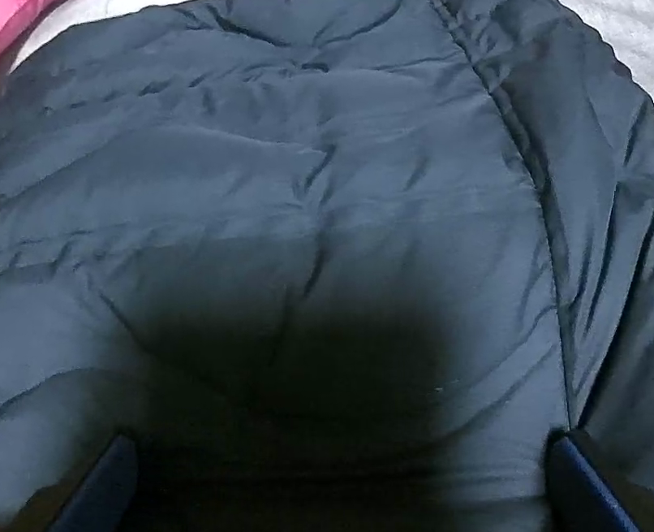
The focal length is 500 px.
> Depth reading at the navy jacket located at (x=297, y=221) (inches)? Just the number.
5.1
> Depth reading at point (x=540, y=169) (inches)? Just the number.
5.1
> Depth reading at point (x=583, y=435) (inches)? Just the number.
3.6
> Depth reading at point (x=249, y=531) (inches)? Just the number.
3.6
> Depth reading at point (x=432, y=499) (inches)? Just the number.
3.6
> Depth reading at point (x=311, y=387) (inches)? Just the number.
4.2
> For this image, is point (x=57, y=429) less than 2 inches away from the camera?
no
